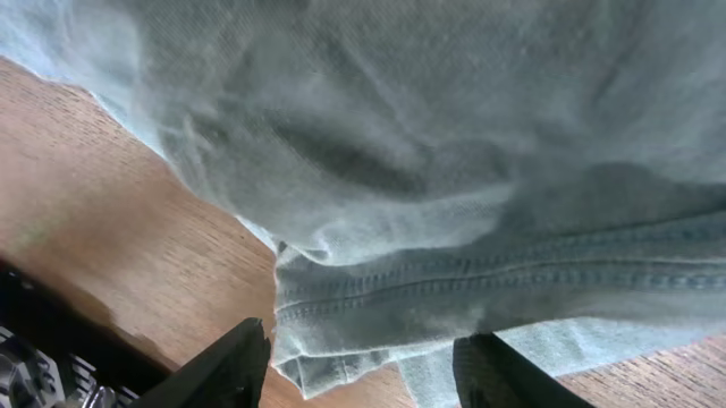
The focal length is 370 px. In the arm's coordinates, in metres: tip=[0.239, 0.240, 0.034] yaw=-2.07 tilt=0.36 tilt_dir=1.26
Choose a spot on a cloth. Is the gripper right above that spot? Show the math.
Cloth: at (459, 147)
Going straight down, the gripper lands at: (362, 331)
Gap right in the image ≈ 0.019 m
Gap up in the image ≈ 0.053 m
Image right, in the arm's axes = (cos(yaw), sin(yaw)) = (cos(-2.07), sin(-2.07)) = (-0.479, -0.878)
Image up, in the arm's axes = (-sin(yaw), cos(yaw)) = (0.878, -0.479)
Move = gap right · image right + gap up · image up = 0.019 · (-0.479, -0.878) + 0.053 · (0.878, -0.479) = (0.037, -0.042) m
Goal = tip + move = (0.239, 0.240) + (0.037, -0.042) = (0.276, 0.198) m
Length of the move = √(0.037² + (-0.042)²) = 0.056 m
Lined up (within 0.02 m)? 0.056 ≥ 0.02, so no
